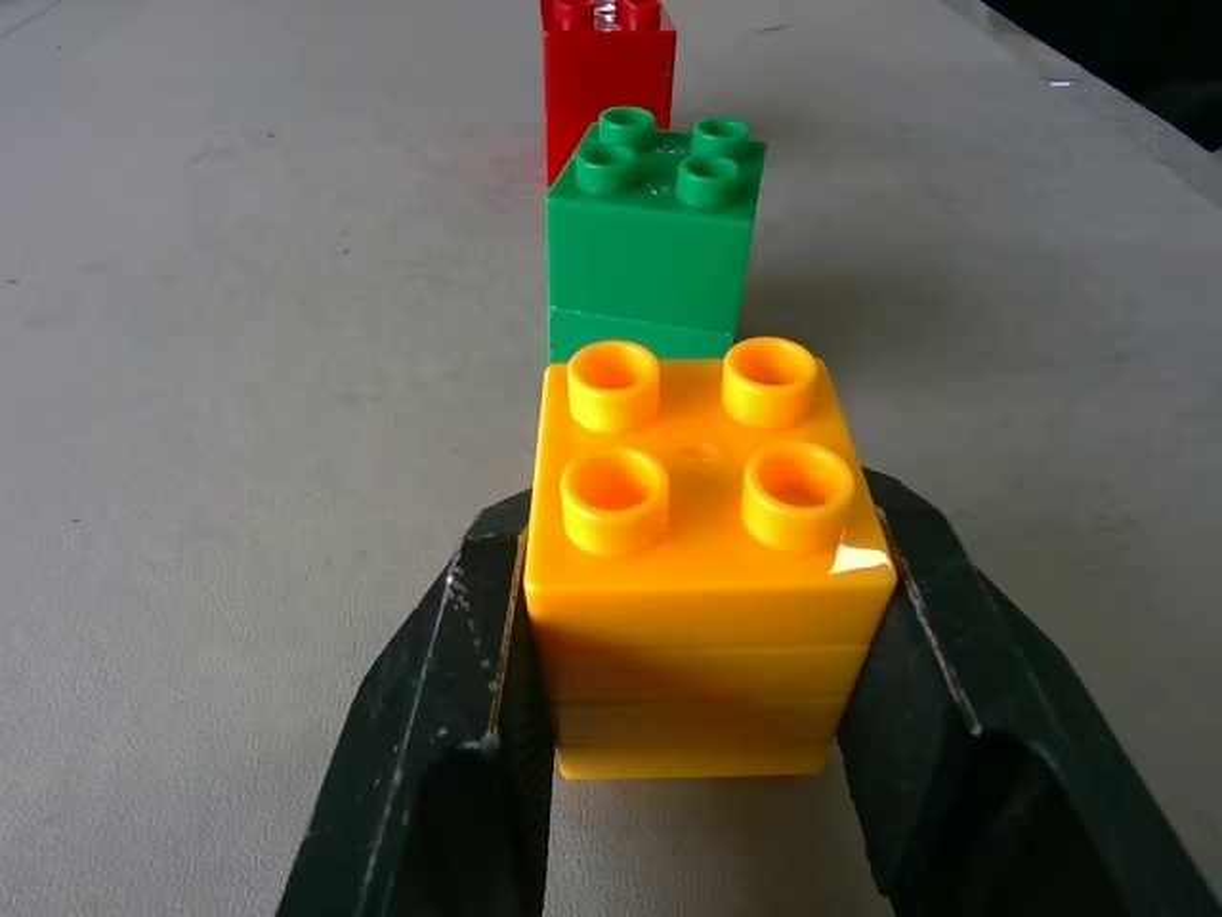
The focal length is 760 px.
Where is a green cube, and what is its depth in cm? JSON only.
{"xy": [652, 209], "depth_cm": 10.3}
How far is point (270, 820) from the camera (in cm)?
8.7
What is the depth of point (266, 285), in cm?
16.5
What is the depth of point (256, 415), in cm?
13.6
